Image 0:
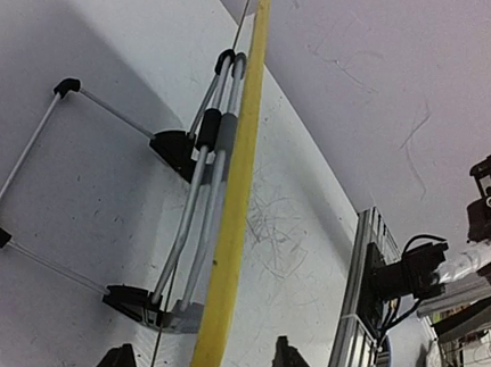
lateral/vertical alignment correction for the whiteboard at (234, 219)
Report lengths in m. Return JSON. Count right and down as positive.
{"right_m": 0.006, "down_m": -0.039}

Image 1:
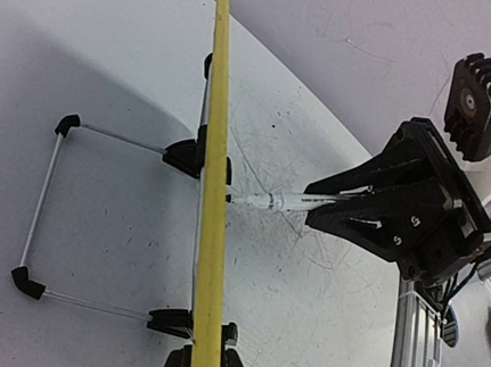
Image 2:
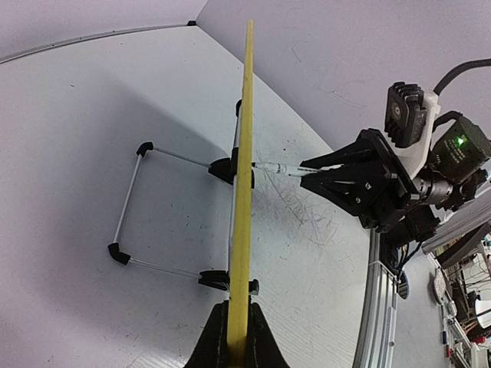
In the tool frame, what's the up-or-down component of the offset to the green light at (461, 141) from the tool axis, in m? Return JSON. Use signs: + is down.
{"down_m": -0.038}

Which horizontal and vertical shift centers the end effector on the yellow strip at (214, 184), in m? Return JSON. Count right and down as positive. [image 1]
{"right_m": 0.002, "down_m": -0.039}

